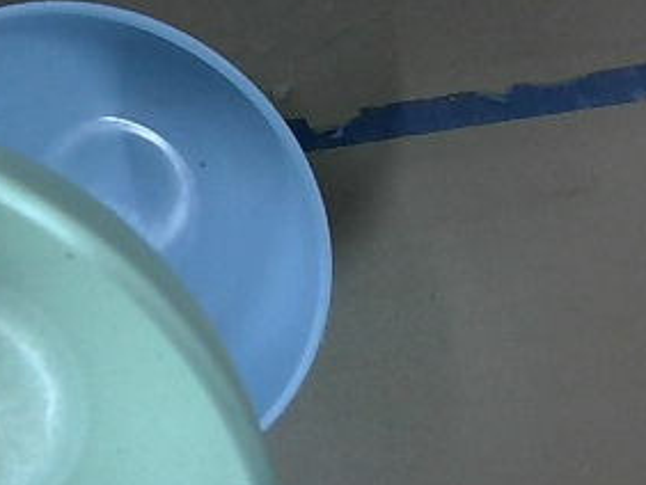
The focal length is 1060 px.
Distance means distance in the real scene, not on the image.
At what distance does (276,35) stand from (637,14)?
0.328 feet

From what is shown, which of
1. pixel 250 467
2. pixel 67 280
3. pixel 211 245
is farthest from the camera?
pixel 211 245

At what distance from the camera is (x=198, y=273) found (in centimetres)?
31.7

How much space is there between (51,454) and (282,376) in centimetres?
9.2

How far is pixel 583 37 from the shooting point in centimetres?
30.2

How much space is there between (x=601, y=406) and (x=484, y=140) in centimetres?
9.1

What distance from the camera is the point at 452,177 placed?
31.6 centimetres

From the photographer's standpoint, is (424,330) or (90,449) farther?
(424,330)

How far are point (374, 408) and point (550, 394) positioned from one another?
2.11 inches

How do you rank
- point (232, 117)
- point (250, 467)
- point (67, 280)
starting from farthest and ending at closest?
point (232, 117)
point (67, 280)
point (250, 467)

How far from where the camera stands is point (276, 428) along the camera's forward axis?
1.130 feet

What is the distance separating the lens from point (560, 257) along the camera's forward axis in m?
0.32

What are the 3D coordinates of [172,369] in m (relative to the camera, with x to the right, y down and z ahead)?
(-0.025, 0.021, 0.176)

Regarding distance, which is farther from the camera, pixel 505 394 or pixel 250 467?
pixel 505 394

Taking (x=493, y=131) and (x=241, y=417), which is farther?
(x=493, y=131)

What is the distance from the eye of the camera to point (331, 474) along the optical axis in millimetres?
348

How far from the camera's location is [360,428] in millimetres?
343

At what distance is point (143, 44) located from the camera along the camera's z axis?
0.28 m

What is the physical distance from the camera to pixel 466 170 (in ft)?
1.03

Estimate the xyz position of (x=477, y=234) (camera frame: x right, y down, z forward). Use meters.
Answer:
(0.045, -0.003, 0.321)

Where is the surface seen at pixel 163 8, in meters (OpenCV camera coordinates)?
(-0.046, -0.068, 0.302)

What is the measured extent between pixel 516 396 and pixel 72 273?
0.20 m

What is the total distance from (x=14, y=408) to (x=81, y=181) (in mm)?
122
